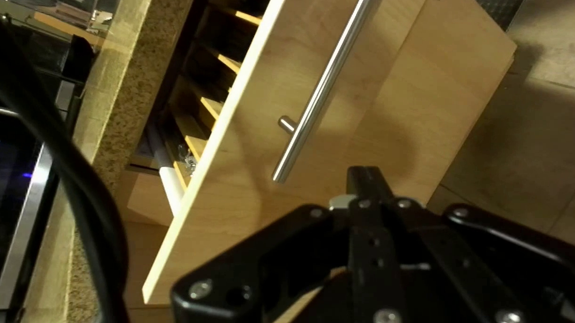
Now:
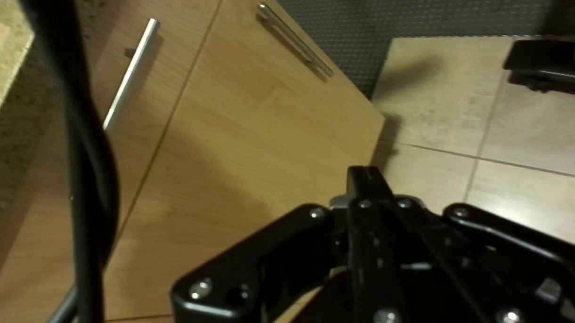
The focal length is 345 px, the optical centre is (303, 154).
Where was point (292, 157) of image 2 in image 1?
[390, 81]
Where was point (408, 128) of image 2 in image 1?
[548, 61]
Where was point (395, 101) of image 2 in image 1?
[538, 28]
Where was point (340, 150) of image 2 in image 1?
[449, 79]
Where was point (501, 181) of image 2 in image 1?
out of view
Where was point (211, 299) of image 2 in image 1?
on the gripper
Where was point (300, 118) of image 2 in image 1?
[404, 41]
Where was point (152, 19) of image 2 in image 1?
out of view
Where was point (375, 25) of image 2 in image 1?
out of view
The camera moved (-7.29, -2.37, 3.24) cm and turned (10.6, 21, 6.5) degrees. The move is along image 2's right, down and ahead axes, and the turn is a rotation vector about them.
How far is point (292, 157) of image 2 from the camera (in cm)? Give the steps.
Same point in image 1: (390, 81)
Lens distortion: small
Corrected for the turn = (390, 81) rotated by (-10.6, -21, -6.5) degrees = (256, 145)
Shift in x = 256 - 292 = -36 px
Pixels from centre = 256 - 303 = -47 px
Depth = (focal length * move right - pixels from centre * move ahead) / shift = (345 * (-7.29) - (-47) * 3.24) / (-36) = (-2515.05 - (-152.28)) / (-36) = -2362.77 / (-36) = 65.6 cm
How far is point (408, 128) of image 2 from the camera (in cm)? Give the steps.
Same point in image 1: (548, 61)
Lens distortion: small
Corrected for the turn = (548, 61) rotated by (-10.6, -21, -6.5) degrees = (381, 121)
Shift in x = 381 - 408 = -27 px
Pixels from centre = 381 - 303 = 78 px
Depth = (focal length * move right - pixels from centre * move ahead) / shift = (345 * (-7.29) - 78 * 3.24) / (-27) = (-2515.05 - 252.72) / (-27) = -2767.77 / (-27) = 102.5 cm
